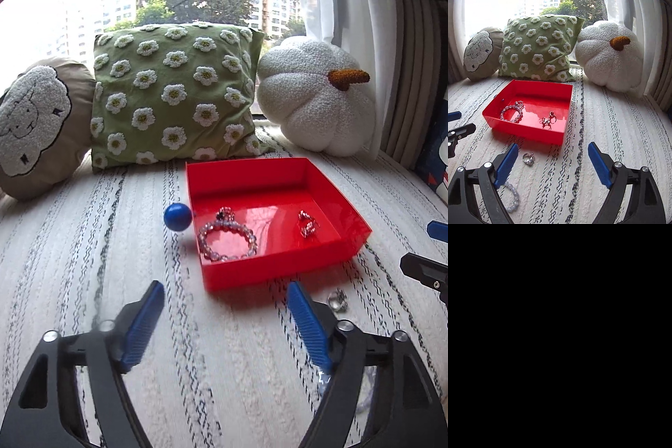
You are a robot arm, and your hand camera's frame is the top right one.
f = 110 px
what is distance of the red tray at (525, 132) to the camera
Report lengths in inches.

It's about 8.3in away.

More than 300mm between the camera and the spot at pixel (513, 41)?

yes

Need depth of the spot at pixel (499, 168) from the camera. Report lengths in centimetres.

6.4cm, roughly.

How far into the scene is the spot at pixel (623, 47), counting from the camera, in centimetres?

About 29.3cm.

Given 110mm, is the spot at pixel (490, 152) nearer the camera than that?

no

